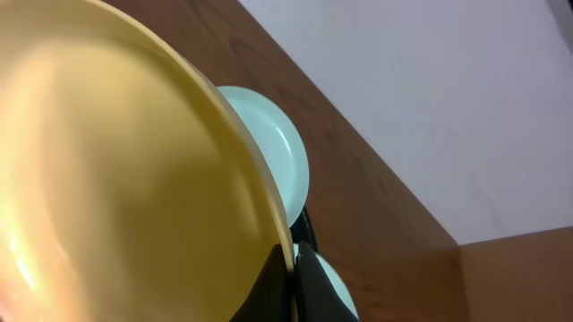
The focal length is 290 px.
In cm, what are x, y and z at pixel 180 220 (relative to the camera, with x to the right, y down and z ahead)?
(-4.1, 2.4, 11.4)

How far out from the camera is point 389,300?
490 millimetres

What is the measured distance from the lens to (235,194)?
104mm

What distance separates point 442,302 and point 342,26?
1.969 feet

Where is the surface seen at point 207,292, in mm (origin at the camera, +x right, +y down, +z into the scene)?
(-30, 52, 114)

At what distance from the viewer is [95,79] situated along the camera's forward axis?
0.112m

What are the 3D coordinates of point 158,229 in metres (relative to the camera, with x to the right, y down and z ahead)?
(-0.051, 0.028, 0.118)

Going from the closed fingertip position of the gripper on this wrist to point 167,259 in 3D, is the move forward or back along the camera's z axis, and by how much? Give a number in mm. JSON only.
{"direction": "forward", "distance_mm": 24}

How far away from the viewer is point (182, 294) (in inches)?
4.67

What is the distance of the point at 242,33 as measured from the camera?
1.590 ft

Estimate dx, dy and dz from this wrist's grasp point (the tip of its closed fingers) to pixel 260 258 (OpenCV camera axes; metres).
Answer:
(-0.008, 0.000, 0.009)

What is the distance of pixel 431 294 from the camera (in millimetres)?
599

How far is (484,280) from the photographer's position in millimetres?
696

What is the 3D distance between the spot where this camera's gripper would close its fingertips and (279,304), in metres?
0.034

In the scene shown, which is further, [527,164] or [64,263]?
[527,164]

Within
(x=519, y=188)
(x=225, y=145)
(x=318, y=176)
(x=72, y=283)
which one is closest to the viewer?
(x=225, y=145)

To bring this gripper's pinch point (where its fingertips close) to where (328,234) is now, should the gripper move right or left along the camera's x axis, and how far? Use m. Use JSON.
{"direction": "right", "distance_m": 0.068}

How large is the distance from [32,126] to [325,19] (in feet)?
1.505

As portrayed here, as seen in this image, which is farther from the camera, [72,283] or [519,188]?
[519,188]

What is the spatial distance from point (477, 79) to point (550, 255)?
1.515 feet

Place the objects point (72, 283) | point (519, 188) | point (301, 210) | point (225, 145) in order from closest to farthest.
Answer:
point (225, 145) < point (72, 283) < point (301, 210) < point (519, 188)

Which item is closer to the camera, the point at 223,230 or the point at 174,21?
the point at 223,230

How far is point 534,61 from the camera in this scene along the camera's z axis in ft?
1.495

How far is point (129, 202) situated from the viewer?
0.120m

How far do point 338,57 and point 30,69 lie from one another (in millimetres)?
485

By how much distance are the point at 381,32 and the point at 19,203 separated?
0.501 meters

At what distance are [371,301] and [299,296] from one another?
454 millimetres
